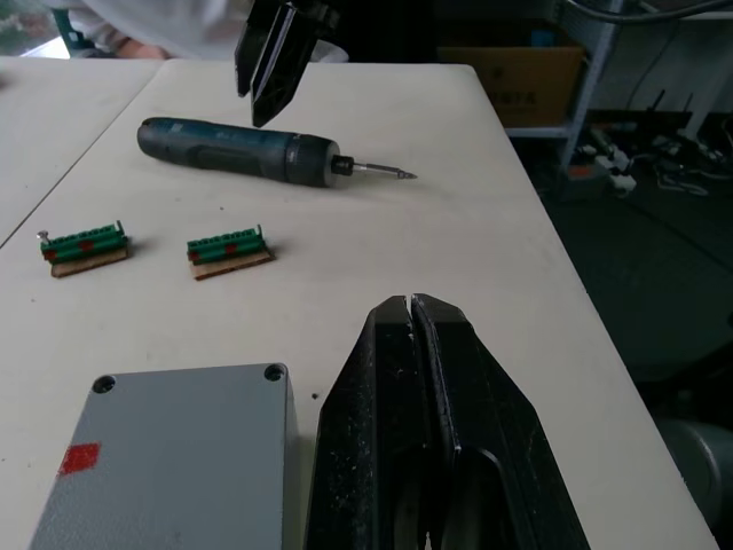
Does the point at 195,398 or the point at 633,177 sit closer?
the point at 195,398

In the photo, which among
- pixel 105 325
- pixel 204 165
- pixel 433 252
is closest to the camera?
pixel 105 325

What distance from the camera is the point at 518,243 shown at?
1.047ft

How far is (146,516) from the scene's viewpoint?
0.14 meters

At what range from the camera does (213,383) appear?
0.17m

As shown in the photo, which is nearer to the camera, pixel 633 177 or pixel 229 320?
pixel 229 320

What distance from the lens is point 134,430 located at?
0.16 metres

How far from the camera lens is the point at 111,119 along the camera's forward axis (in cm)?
44.9

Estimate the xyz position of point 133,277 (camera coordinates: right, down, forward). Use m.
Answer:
(-0.151, 0.002, 0.289)

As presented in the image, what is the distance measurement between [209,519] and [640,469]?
190mm

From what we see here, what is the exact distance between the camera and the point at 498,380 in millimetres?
68

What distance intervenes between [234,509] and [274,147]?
27.0 cm

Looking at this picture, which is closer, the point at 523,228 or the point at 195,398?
the point at 195,398

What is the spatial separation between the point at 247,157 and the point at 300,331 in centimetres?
16.6

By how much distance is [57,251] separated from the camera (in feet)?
0.93

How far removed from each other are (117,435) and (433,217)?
24.9cm

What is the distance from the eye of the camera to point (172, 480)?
0.14 metres

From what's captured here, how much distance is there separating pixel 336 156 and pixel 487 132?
17.4 cm

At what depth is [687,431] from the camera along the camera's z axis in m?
0.30

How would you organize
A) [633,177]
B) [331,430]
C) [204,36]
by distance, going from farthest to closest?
1. [633,177]
2. [204,36]
3. [331,430]

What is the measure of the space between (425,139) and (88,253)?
0.29 m

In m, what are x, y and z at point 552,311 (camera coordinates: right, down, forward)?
(0.114, 0.023, 0.275)

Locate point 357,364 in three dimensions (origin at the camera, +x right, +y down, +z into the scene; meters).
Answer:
(-0.001, 0.014, 0.072)
